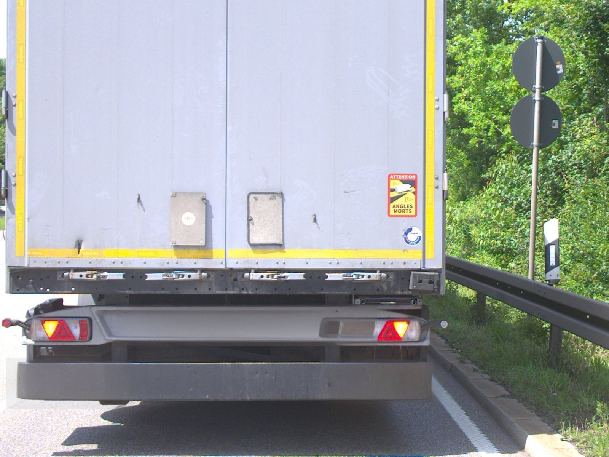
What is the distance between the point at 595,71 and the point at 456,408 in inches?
480

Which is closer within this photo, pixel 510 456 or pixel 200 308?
pixel 510 456

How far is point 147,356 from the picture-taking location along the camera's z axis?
8.41 metres

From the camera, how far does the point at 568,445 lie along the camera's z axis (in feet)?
25.5

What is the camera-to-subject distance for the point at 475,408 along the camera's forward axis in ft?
32.2

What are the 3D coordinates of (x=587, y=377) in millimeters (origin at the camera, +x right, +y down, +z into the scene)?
(2294, 1205, 10557)

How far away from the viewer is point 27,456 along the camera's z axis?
7.77 meters

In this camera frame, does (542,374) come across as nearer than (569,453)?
No

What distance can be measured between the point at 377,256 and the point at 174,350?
65.2 inches

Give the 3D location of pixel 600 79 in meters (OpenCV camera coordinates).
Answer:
(4.85, -2.42, 21.28)

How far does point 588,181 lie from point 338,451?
36.1 ft

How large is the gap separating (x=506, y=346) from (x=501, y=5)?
59.6 feet

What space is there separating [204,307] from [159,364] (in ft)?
11.2

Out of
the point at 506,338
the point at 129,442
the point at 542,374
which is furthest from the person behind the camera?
the point at 506,338

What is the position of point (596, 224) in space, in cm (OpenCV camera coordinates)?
(422, -5, 1879)

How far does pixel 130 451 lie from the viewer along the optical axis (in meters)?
8.02

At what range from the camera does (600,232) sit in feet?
58.5

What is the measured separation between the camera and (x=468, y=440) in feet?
27.6

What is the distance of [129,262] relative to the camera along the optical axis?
7454mm

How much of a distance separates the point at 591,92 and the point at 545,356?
11.2m

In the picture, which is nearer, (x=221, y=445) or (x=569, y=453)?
(x=569, y=453)

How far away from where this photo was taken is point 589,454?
739 cm

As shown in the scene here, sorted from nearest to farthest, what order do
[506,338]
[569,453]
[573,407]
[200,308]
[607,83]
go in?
[569,453] < [573,407] < [200,308] < [506,338] < [607,83]
